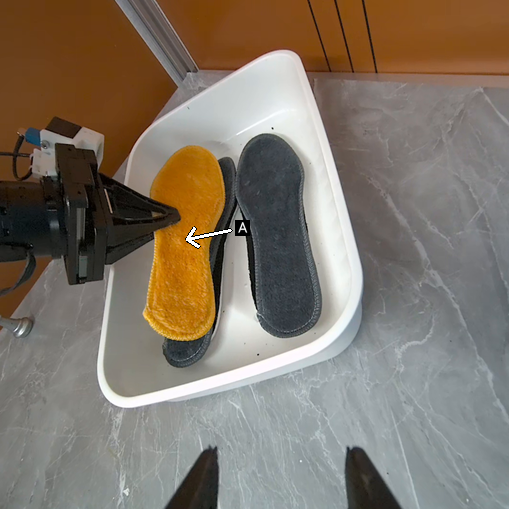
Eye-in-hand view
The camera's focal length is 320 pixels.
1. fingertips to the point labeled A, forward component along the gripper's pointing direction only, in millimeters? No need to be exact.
246 mm
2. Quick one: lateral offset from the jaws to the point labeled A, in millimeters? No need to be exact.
Left 97 mm
